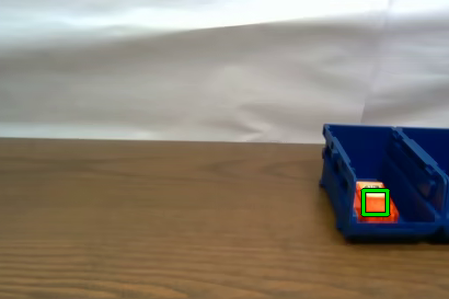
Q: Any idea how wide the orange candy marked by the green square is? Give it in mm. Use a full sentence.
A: The breadth of the orange candy marked by the green square is about 45 millimeters.
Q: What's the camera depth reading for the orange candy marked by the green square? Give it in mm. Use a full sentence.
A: The depth at the orange candy marked by the green square is 401 millimeters.
